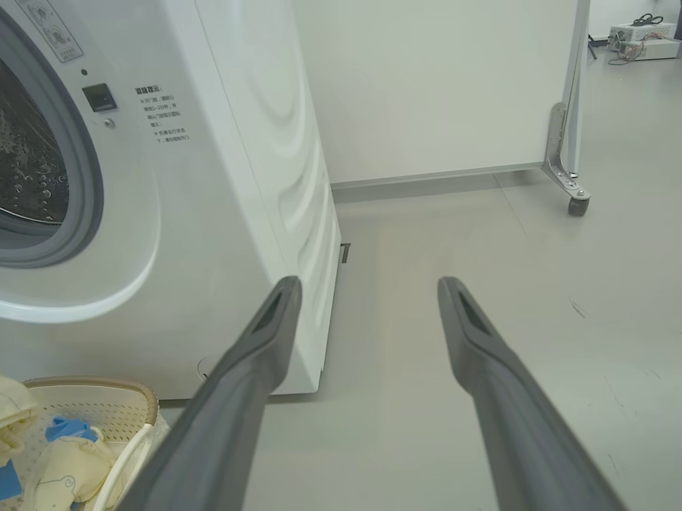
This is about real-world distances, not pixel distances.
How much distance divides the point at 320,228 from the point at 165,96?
412 millimetres

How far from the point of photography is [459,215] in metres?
0.935

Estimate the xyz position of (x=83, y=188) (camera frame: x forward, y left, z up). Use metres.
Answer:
(0.364, 0.261, 0.068)

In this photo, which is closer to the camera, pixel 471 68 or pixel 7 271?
pixel 7 271

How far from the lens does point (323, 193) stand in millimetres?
755

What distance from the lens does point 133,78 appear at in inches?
11.38

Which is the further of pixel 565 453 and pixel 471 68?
pixel 471 68

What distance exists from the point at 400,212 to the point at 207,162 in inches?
29.06

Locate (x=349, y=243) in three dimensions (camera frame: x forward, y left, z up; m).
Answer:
(0.925, -0.021, 0.033)

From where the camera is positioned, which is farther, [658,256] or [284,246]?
[658,256]

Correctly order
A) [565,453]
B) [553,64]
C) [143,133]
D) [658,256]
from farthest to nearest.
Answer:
[553,64]
[658,256]
[143,133]
[565,453]

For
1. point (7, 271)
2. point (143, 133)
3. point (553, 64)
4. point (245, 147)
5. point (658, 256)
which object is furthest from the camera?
point (553, 64)

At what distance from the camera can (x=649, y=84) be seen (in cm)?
159.4

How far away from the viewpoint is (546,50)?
0.787 m

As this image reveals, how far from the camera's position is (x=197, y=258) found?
387mm

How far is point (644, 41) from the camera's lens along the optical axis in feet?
6.520

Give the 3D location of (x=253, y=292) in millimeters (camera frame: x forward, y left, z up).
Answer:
(411, 102, -43)

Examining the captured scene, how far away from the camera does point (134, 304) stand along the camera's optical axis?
1.409ft

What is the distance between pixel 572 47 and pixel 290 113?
2.250ft

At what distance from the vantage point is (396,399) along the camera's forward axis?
52.9 cm

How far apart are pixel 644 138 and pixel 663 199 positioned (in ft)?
1.463

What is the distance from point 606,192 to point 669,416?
2.197ft

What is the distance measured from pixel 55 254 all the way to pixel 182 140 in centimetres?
24.2
